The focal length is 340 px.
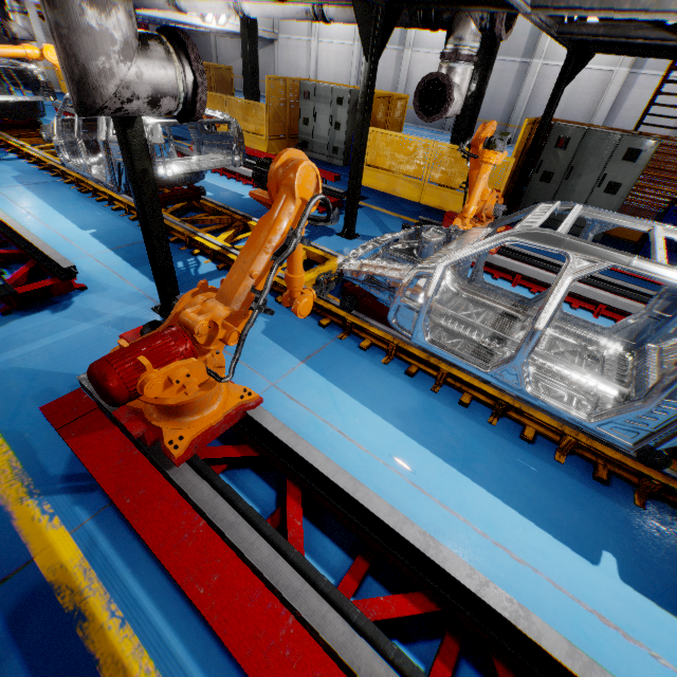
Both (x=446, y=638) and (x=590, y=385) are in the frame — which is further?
(x=590, y=385)

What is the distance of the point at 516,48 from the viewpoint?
18750 mm

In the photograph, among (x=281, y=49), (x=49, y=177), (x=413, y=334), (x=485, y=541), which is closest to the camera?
(x=485, y=541)

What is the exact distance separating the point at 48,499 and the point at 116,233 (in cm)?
493

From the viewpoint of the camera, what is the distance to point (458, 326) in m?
4.04

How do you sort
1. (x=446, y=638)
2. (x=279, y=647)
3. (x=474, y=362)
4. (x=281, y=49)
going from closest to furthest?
(x=279, y=647), (x=446, y=638), (x=474, y=362), (x=281, y=49)

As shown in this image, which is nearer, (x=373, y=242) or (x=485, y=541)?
(x=485, y=541)

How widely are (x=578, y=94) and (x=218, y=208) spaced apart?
21.7 meters

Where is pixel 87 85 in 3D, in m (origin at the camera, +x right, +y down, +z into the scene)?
(-1.60, -1.61, 2.15)

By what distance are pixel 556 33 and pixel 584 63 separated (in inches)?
79.0

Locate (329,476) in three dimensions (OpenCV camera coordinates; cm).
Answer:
(-6, 99, 243)

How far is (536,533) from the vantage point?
265 cm

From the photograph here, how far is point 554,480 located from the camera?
3.03 metres

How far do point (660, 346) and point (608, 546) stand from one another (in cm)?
234

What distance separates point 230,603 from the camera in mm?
1630

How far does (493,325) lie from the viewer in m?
4.30

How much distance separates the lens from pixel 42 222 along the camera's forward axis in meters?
5.95

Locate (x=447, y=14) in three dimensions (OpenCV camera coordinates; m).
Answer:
(1.47, -4.37, 4.56)

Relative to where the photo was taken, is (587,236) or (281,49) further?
(281,49)

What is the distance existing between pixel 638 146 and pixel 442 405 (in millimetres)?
8064

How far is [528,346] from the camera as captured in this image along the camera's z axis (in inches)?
111

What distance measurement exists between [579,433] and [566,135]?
790 cm

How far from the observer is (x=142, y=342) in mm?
2066
